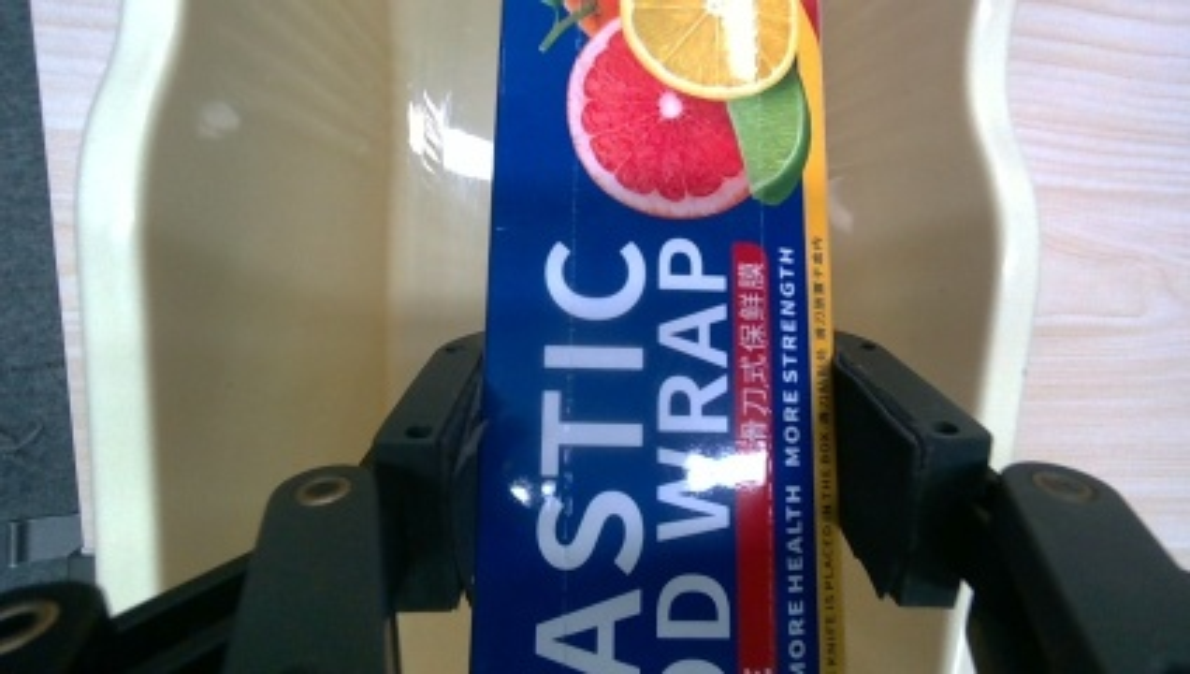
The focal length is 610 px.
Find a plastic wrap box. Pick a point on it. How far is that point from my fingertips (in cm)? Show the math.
Where the fingertips would meet: pixel (647, 377), depth ≈ 11.4 cm
Plastic wrap box: pixel (646, 349), depth ≈ 8.9 cm
Ahead = object depth - fingertip depth = 8.9 - 11.4 = -2.5 cm
Right of the fingertips ≈ -0.2 cm
Down from the fingertips ≈ -0.6 cm
Straight-line distance = sqrt(ahead^2 + right^2 + down^2) = sqrt((-2.5)^2 + (-0.2)^2 + (-0.6)^2) = 2.6 cm
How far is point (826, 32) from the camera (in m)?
0.183
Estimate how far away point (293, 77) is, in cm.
14.8
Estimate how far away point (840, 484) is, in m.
0.088
